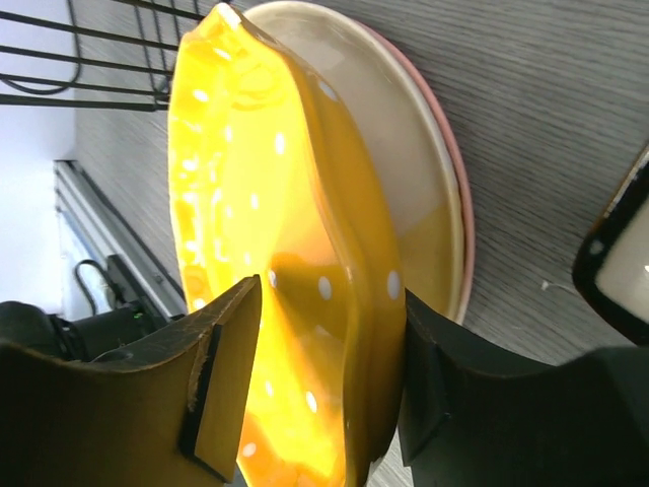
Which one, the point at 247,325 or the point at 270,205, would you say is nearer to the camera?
the point at 247,325

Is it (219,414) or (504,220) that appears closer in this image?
(219,414)

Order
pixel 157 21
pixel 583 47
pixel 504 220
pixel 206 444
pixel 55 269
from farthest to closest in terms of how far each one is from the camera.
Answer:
pixel 55 269 > pixel 157 21 > pixel 504 220 > pixel 583 47 > pixel 206 444

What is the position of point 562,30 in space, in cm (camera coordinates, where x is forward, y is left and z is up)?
(12.2, -7.4, 6.6)

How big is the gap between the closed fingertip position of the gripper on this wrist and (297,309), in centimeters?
1.1

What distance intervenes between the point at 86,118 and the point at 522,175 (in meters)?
0.460

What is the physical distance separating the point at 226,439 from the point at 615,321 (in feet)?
0.323

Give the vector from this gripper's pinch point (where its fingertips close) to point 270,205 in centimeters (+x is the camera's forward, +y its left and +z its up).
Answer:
(1.3, 2.0, 3.3)

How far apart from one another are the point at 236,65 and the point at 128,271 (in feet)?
1.085

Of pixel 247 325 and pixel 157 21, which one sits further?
pixel 157 21

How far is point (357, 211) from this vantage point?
100mm

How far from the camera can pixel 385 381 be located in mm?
103

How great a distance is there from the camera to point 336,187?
98mm

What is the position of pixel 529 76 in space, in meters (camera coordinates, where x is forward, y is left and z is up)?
(0.131, -0.068, 0.055)

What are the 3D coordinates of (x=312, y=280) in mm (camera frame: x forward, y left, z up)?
(135, 4, -13)

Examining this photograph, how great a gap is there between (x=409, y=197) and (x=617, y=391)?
0.112 meters

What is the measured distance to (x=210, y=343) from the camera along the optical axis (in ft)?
0.297

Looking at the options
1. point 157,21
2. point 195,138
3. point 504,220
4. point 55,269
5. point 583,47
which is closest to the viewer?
point 583,47

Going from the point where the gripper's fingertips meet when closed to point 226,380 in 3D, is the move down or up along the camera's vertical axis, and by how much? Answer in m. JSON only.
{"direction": "down", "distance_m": 0.018}

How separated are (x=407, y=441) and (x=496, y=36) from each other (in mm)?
134

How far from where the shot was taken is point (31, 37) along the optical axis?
447 millimetres

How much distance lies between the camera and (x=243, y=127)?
0.557 ft

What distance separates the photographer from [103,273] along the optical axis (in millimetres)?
440

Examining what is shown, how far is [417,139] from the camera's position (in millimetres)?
139

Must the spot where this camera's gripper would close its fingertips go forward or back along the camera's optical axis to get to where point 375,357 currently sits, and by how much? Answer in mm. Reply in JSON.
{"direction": "back", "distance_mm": 50}

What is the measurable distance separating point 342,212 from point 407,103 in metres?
0.064

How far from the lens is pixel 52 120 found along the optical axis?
51.1 centimetres
